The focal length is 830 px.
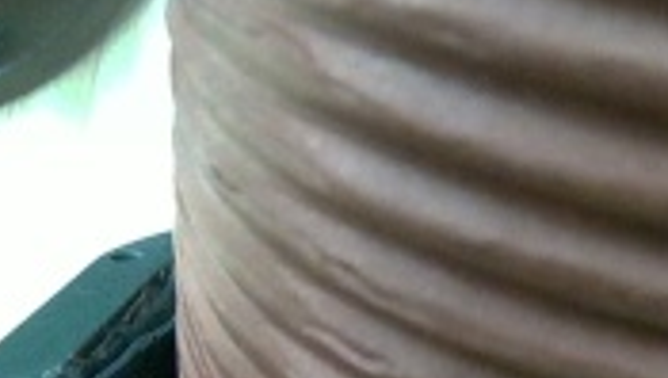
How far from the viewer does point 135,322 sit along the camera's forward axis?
0.081 metres

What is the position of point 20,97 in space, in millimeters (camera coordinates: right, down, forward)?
(-63, -18, 186)

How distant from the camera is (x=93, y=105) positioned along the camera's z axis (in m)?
0.185

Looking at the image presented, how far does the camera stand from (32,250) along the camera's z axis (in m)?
0.178

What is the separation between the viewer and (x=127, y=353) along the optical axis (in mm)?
78

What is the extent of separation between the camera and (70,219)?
17.9cm

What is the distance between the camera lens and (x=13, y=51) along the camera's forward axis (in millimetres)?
177

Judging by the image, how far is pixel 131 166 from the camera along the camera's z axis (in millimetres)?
182

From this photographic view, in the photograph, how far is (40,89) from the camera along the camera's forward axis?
0.613 feet

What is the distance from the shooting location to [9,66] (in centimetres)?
17.7
